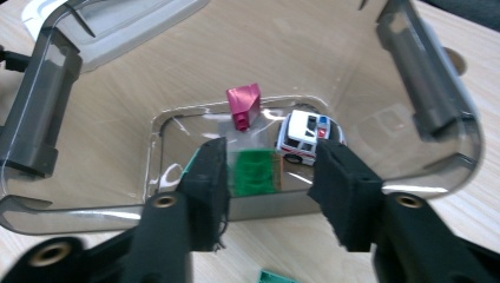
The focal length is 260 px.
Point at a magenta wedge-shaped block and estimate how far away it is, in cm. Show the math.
Location: (244, 101)
Edge pixels: (241, 86), (250, 125)
Size in the image = sqrt((250 - 241)^2 + (125 - 86)^2) = 40 px
Physical size: about 4.0 cm
Depth = focal length * physical size / size in the image = 260 * 4.0 / 40 = 26.0 cm
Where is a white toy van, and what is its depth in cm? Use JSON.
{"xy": [304, 137], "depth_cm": 21.8}
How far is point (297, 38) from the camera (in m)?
0.325
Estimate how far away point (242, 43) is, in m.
0.325
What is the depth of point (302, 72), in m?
0.300
